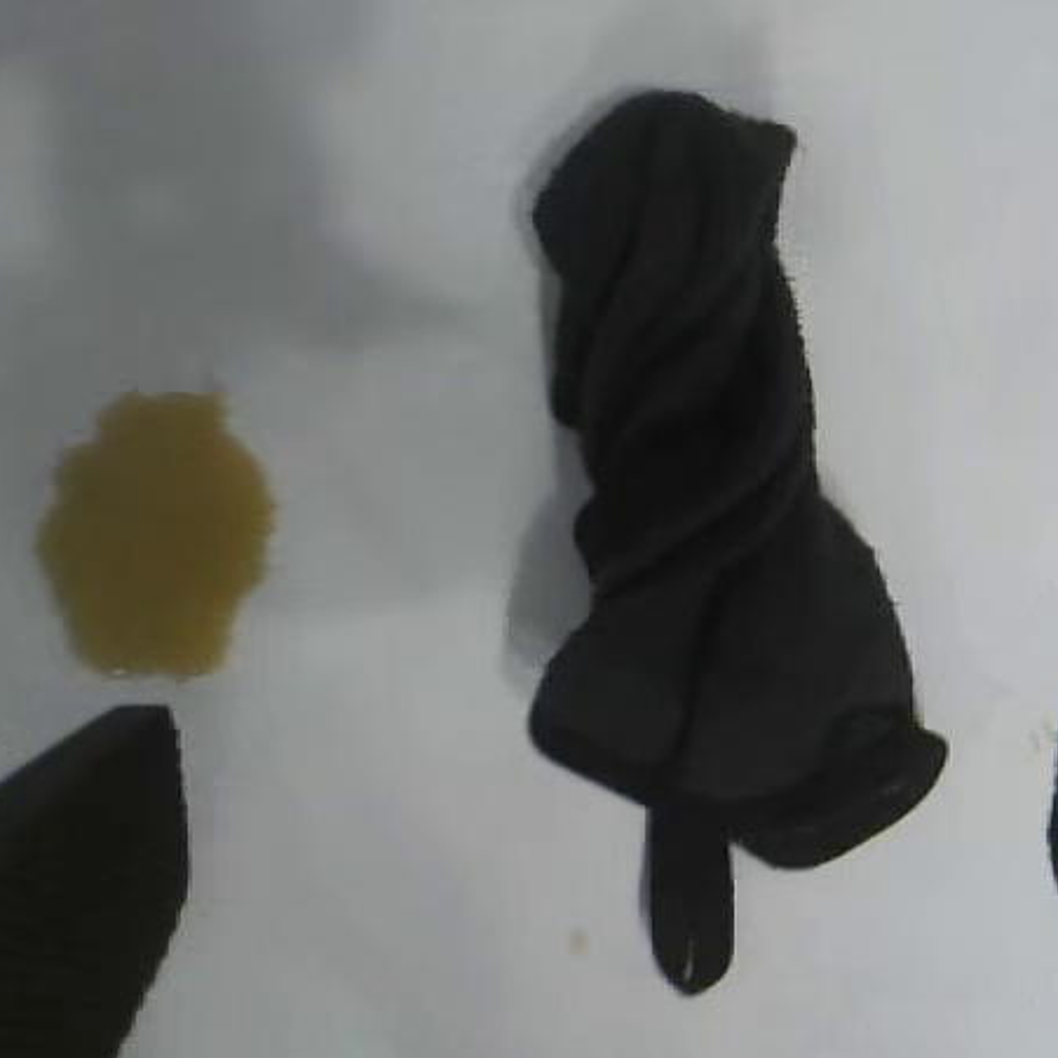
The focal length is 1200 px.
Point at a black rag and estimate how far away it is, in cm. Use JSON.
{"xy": [733, 681], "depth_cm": 20.1}
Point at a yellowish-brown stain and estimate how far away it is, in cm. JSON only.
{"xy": [153, 533], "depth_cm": 24.4}
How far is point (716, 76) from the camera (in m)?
0.225
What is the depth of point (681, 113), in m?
0.210
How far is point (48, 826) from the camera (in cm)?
9.5
